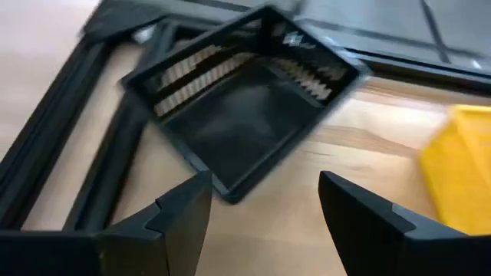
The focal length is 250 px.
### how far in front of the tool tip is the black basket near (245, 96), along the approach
15 cm

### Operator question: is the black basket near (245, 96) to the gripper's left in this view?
yes

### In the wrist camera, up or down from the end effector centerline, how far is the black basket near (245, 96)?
1 cm up

